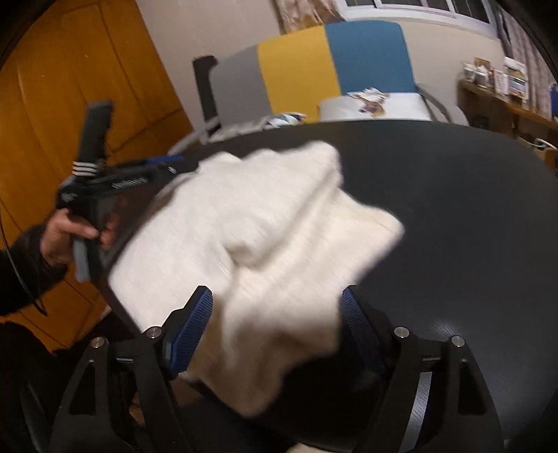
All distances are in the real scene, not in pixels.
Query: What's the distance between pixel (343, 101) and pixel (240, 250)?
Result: Around 88.7 cm.
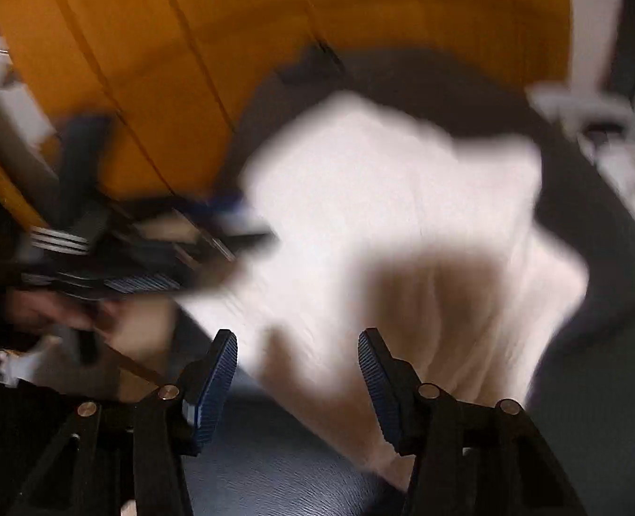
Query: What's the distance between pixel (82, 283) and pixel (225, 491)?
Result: Around 16.5 cm.
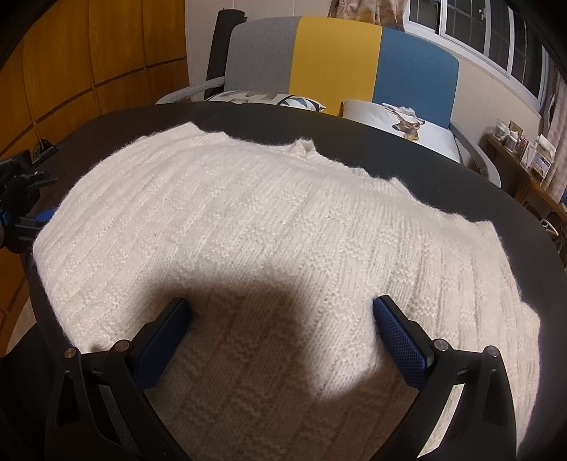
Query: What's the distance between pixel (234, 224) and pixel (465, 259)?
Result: Around 16.1 cm.
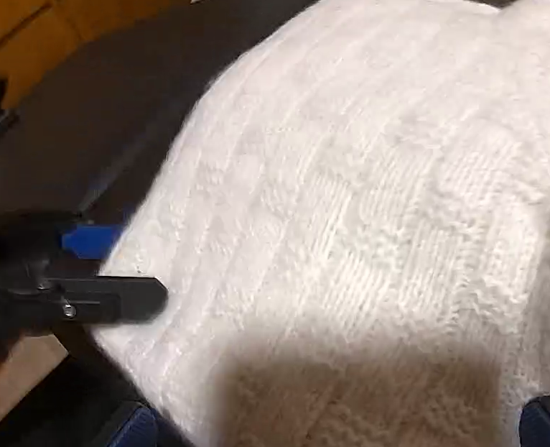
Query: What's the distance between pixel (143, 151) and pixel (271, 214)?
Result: Around 24.9 cm.
